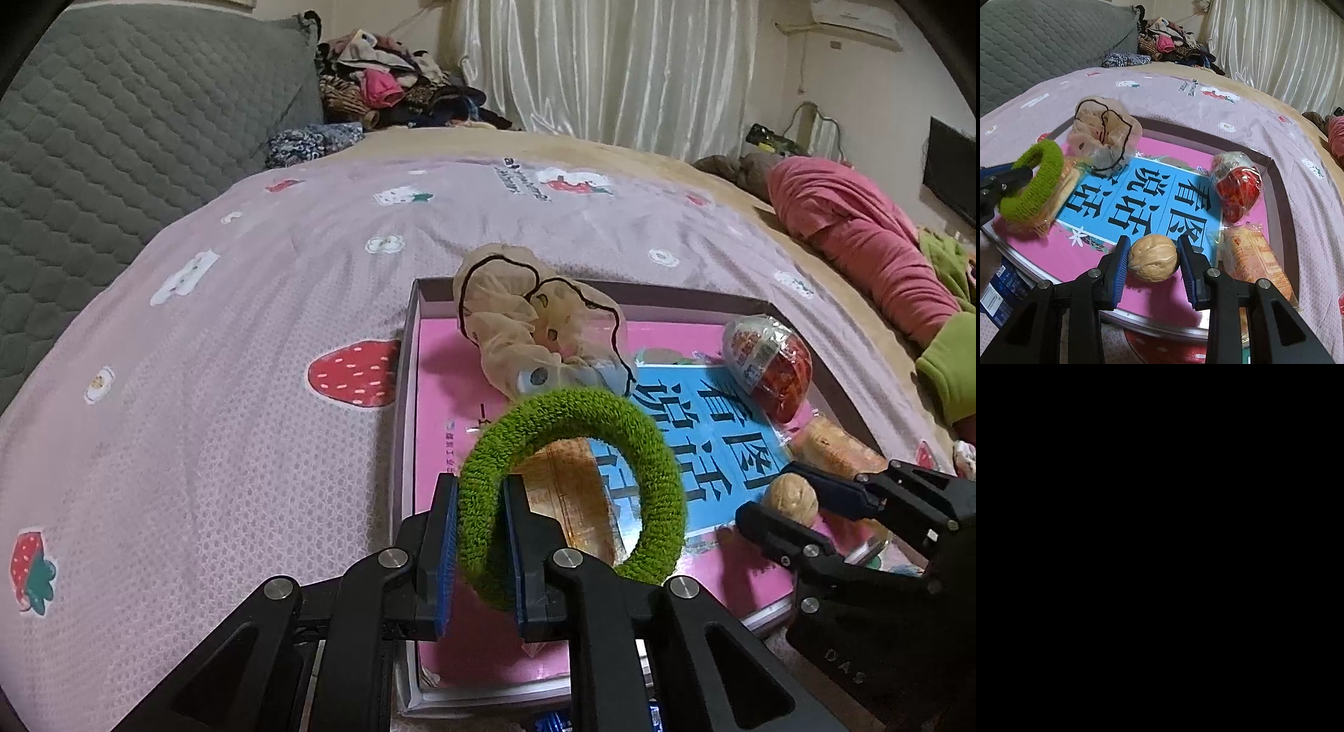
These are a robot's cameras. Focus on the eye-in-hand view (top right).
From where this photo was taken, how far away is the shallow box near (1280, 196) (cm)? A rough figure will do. Approximately 17 centimetres.
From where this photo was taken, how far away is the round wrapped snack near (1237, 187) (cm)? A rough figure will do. Approximately 14 centimetres.
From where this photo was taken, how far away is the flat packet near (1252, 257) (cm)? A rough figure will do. Approximately 10 centimetres.
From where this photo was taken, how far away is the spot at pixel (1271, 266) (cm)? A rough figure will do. Approximately 9 centimetres.
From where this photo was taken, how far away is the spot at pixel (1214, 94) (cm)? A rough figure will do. Approximately 48 centimetres.
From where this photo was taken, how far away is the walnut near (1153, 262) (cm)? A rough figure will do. Approximately 9 centimetres.
